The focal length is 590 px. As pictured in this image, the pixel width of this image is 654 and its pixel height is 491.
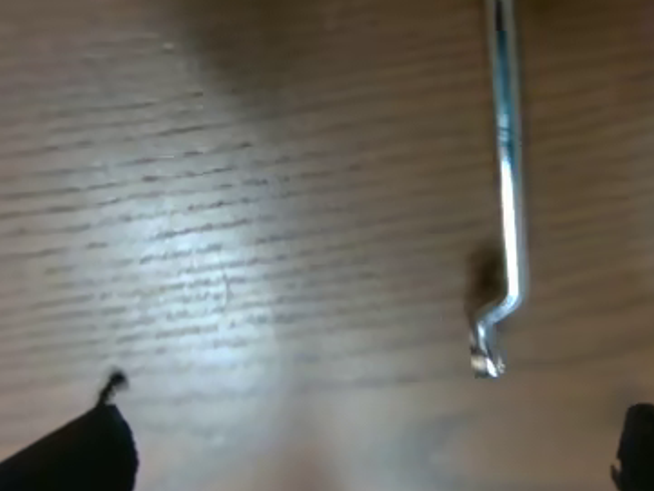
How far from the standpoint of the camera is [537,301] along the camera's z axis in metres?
0.169

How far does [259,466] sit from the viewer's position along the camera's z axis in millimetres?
198

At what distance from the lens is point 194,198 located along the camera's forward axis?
15.2cm

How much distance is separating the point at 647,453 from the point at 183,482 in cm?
15.8

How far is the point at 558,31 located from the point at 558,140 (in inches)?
1.06

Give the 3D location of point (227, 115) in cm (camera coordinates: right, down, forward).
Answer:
(-2.3, -3.1, 14.2)

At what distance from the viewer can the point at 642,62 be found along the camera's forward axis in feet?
0.448

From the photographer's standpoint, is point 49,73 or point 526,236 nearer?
point 49,73

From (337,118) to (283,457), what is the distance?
0.115m

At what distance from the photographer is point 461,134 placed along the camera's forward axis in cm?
14.5

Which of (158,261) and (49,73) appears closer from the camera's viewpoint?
(49,73)

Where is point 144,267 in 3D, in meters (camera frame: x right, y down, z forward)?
(-0.048, 0.006, 0.161)

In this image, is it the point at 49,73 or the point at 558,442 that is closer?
the point at 49,73

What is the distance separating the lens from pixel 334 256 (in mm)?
161

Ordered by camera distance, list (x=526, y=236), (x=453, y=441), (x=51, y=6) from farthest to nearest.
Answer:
(x=453, y=441)
(x=526, y=236)
(x=51, y=6)

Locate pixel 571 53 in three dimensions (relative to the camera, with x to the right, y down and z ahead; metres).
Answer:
(0.059, -0.046, 0.136)

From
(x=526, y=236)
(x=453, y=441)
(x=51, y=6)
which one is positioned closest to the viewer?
(x=51, y=6)

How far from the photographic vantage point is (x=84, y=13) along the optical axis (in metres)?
0.131

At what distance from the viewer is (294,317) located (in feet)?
0.558

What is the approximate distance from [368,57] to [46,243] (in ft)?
0.313

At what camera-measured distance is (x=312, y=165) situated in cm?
14.9

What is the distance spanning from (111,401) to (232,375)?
0.124 ft
